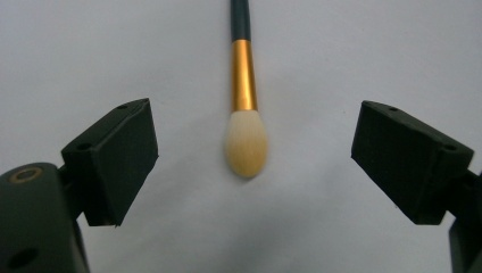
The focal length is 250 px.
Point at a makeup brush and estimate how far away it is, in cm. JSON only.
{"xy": [247, 139], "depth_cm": 13.5}
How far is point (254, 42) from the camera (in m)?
0.165
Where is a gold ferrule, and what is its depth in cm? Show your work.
Position in the image: (244, 102)
Edge pixels: (232, 75), (254, 75)
Size in pixels = 254 - 232 = 22 px
True size ≈ 1.3 cm
Depth = focal length × true size / size in pixels = 250 × 1.3 / 22 = 14.8 cm
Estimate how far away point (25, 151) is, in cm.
13.8
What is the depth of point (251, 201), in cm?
14.4
